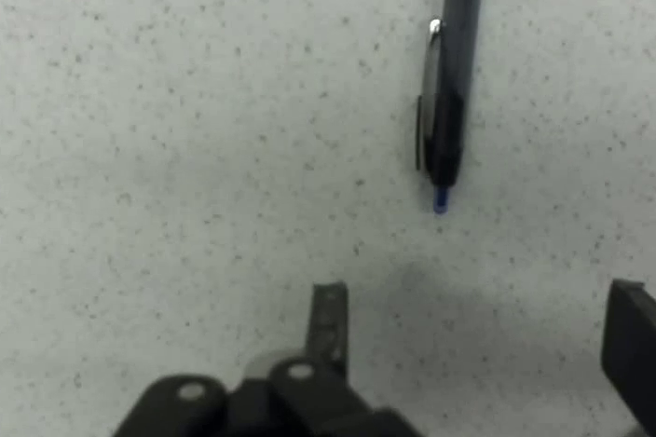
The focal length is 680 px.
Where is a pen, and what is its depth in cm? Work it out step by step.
Location: (459, 51)
Edge pixels: (426, 52), (474, 58)
Apparent span = √((474 − 426)² + (58 − 52)²) = 48 px
Real span ≈ 1.4 cm
Distance from the camera = focal length × real span / apparent span = 680 × 1.4 / 48 = 19.8 cm
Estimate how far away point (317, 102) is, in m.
0.21
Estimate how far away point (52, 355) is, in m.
0.26
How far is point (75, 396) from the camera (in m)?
0.27
